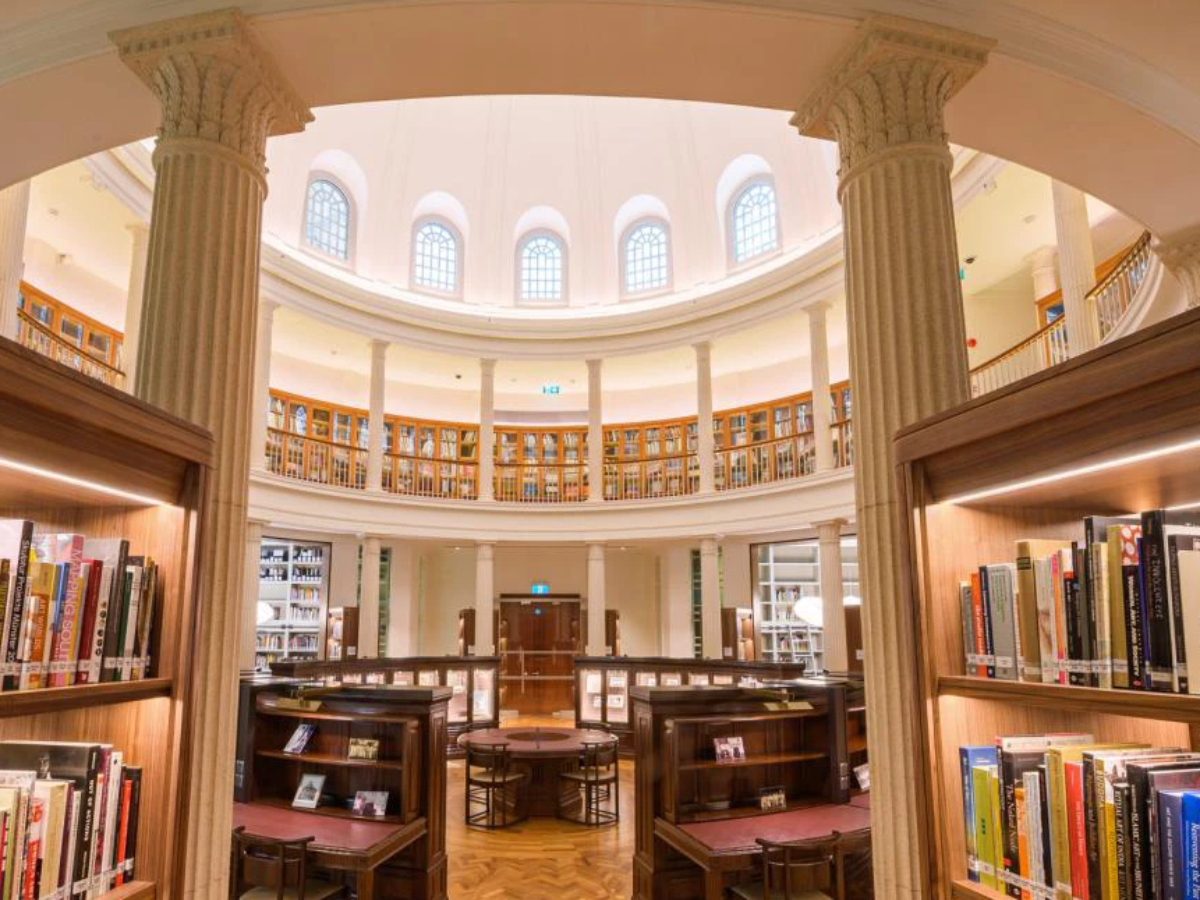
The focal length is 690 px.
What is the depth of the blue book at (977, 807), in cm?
172.3
